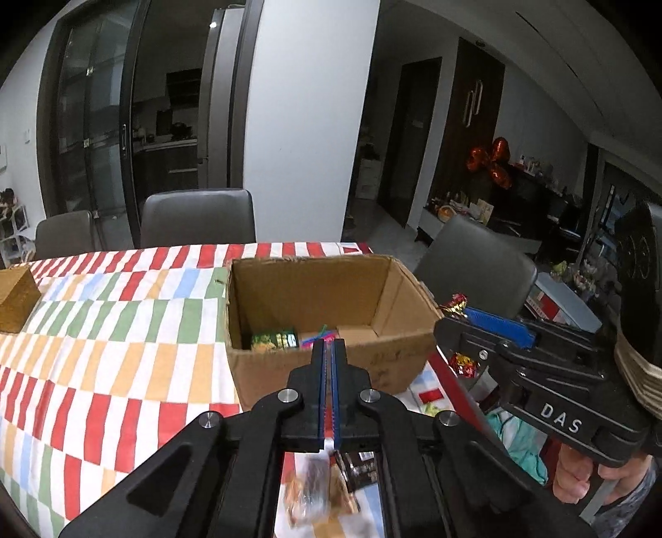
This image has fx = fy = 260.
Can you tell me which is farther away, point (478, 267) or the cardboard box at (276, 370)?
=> Point (478, 267).
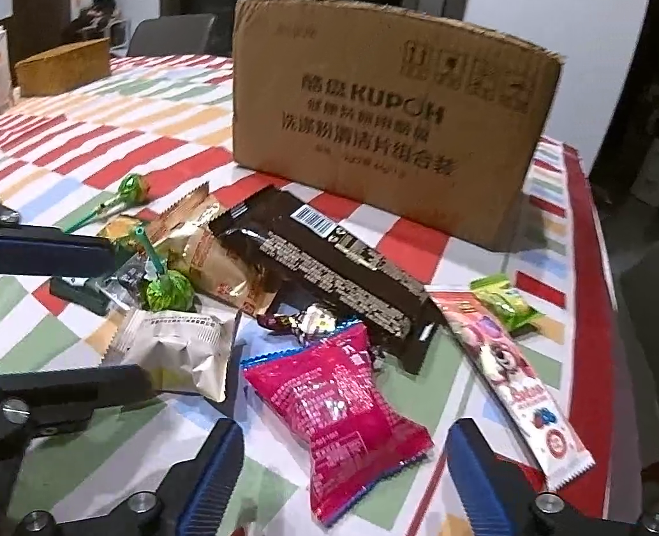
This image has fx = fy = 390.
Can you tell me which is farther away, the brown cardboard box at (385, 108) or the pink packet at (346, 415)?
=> The brown cardboard box.
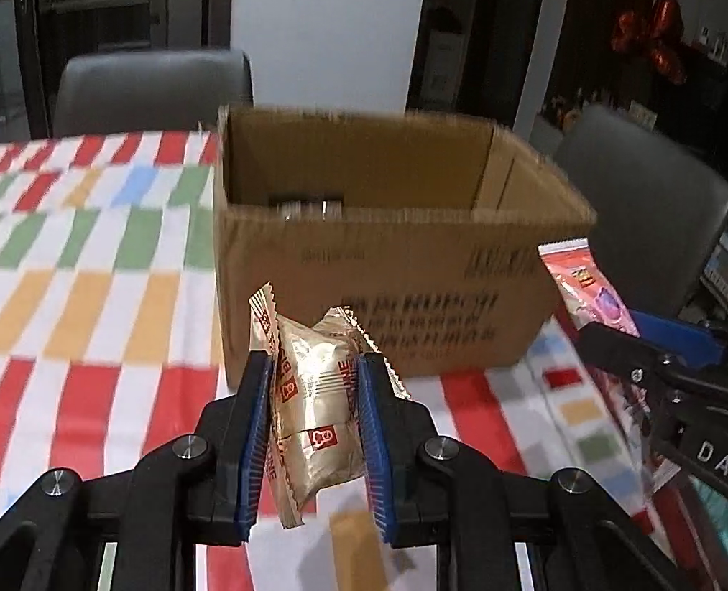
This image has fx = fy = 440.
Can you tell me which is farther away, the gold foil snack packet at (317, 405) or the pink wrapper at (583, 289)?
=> The pink wrapper.
